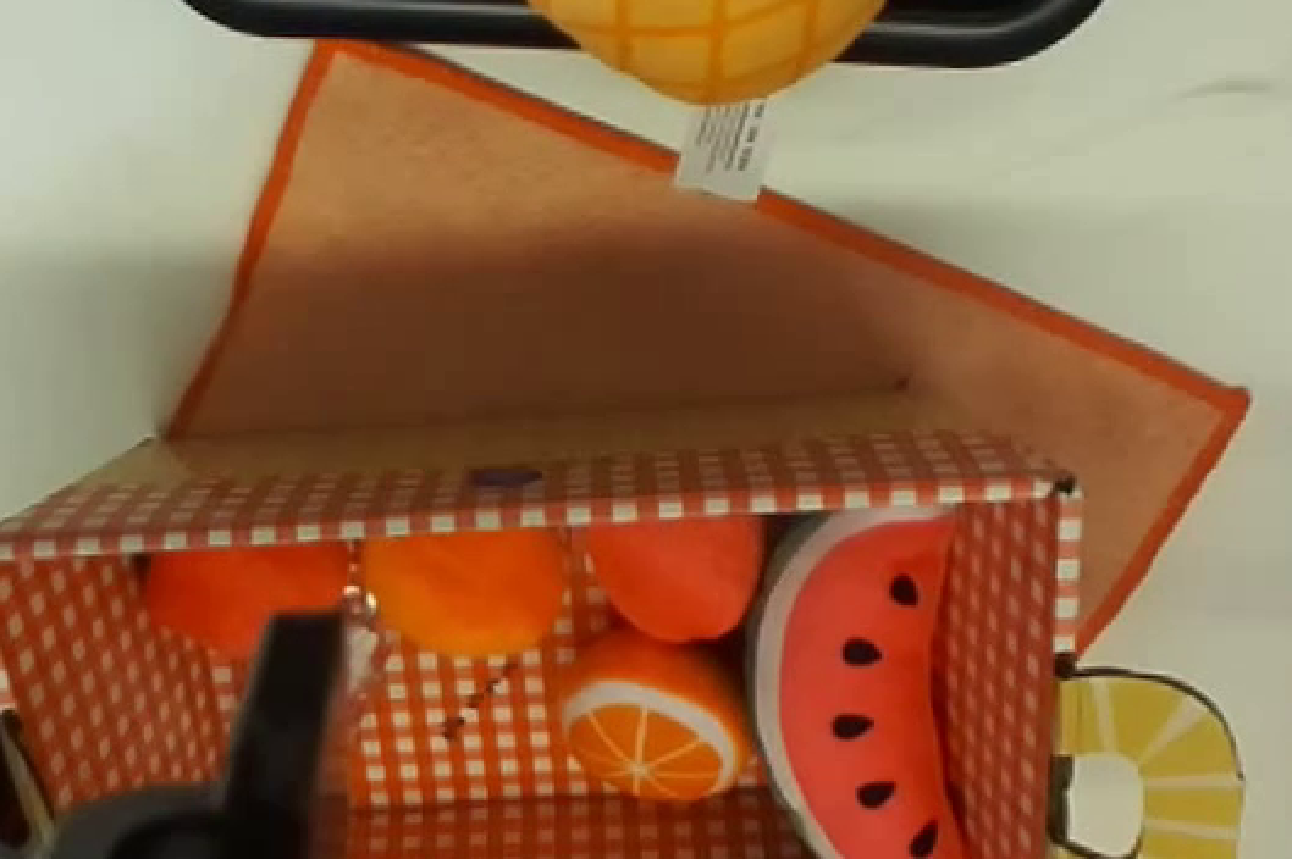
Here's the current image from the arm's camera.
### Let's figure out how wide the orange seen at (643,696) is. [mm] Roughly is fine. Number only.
57

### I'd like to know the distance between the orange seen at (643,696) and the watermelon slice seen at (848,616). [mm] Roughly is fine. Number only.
66

